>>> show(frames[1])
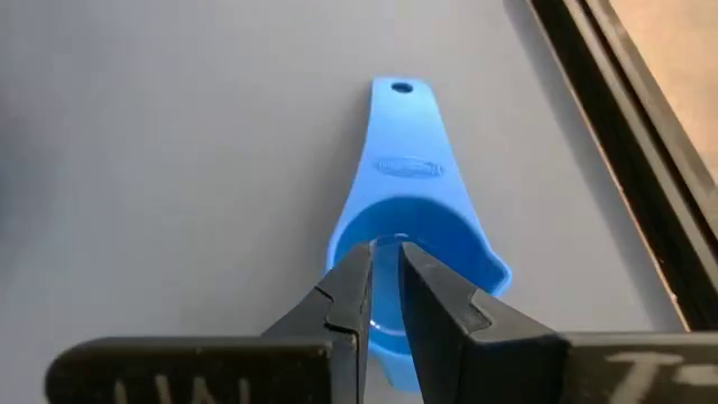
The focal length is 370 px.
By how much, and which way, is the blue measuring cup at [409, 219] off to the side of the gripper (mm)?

7 millimeters to the right

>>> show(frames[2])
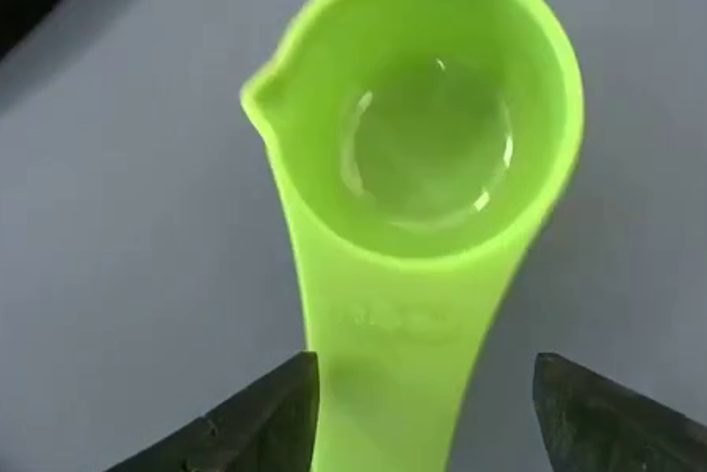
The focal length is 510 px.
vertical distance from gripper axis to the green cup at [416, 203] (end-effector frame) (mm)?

31 millimeters up

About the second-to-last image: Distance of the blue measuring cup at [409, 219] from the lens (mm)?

123 millimeters

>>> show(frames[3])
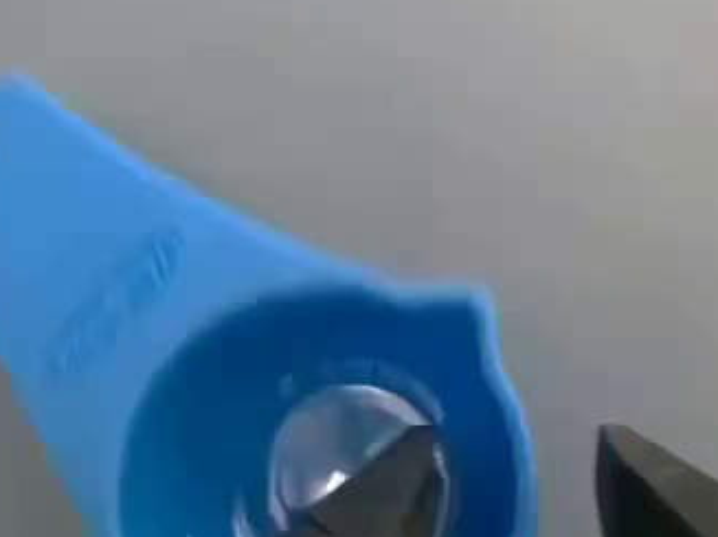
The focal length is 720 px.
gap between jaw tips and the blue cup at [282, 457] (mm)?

38 millimeters

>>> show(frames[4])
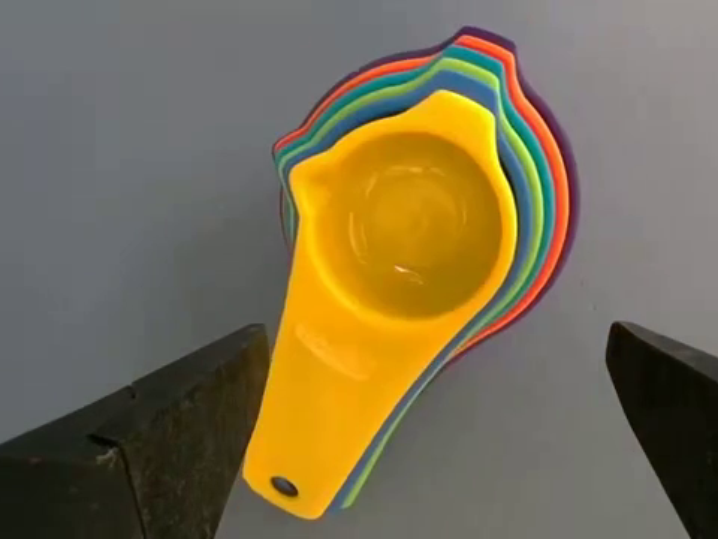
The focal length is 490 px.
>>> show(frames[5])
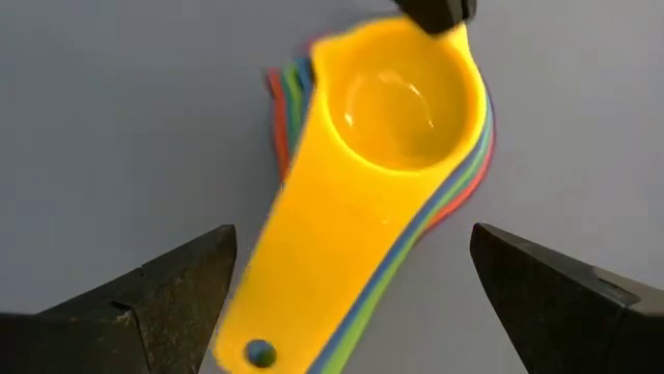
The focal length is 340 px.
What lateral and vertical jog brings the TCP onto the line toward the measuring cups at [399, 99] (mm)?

12 millimeters to the right and 44 millimeters up

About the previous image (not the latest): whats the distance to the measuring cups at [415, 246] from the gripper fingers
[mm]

28 millimeters

